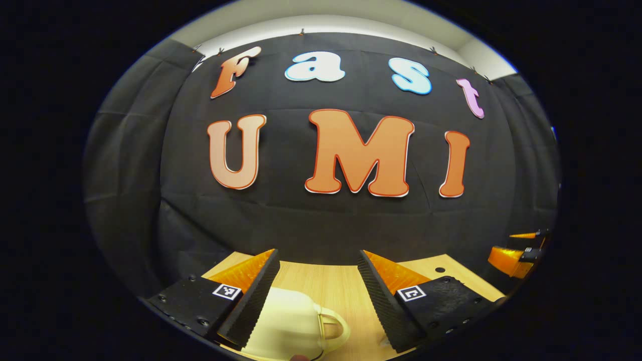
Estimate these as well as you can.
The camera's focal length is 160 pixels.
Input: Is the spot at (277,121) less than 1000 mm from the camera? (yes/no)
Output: yes
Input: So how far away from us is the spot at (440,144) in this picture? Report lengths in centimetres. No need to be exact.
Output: Estimated at 52 cm.
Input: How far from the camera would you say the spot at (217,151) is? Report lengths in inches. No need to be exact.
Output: 23 in from the camera.
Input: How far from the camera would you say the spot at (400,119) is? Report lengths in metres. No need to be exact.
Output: The camera is 0.51 m from the spot at (400,119).
